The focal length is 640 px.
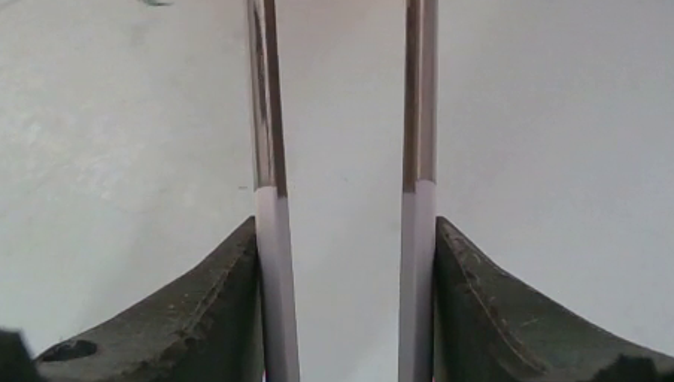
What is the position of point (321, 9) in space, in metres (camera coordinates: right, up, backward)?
(-0.007, 0.083, -0.289)

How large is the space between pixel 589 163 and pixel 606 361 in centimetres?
26.3

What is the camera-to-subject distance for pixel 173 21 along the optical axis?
0.963ft

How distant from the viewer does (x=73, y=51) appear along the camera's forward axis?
0.300m

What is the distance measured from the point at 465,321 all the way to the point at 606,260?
0.868 ft

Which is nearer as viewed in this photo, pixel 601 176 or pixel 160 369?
pixel 160 369

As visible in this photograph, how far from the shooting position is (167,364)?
0.237 feet

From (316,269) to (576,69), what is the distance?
0.162 metres

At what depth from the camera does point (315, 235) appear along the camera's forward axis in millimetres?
331

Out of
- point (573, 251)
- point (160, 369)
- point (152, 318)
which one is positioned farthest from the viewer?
point (573, 251)

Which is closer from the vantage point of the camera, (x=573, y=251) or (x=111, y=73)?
(x=111, y=73)

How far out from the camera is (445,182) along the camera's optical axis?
0.318 meters

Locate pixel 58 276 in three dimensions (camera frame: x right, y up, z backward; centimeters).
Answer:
(-14.7, -4.5, -34.5)

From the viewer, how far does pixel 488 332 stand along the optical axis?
83 mm

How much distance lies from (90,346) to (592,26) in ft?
0.890

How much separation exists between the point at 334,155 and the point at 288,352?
0.187 m

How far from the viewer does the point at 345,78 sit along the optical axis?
30.1 centimetres

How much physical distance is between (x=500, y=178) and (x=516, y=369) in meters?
0.257

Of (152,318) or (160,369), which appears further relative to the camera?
(152,318)

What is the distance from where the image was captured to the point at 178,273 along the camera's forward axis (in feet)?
1.121

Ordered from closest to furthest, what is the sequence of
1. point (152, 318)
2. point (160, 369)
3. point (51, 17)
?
point (160, 369) → point (152, 318) → point (51, 17)

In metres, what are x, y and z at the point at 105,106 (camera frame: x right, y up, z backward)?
(-0.112, 0.041, -0.309)

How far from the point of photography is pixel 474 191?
31.9cm
